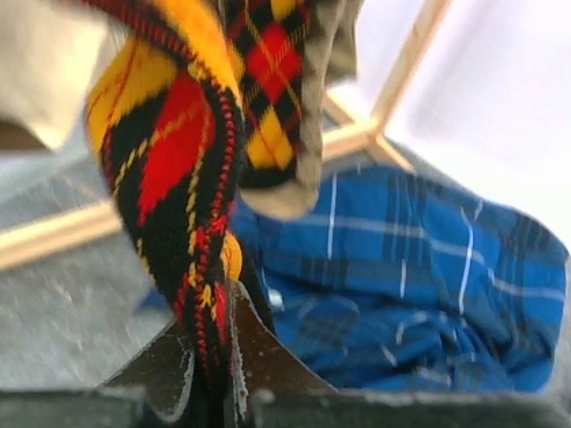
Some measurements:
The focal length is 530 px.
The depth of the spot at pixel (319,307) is 466 millimetres.
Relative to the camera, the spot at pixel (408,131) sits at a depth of 766 millimetres.
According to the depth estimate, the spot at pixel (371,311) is 428 millimetres from the camera.
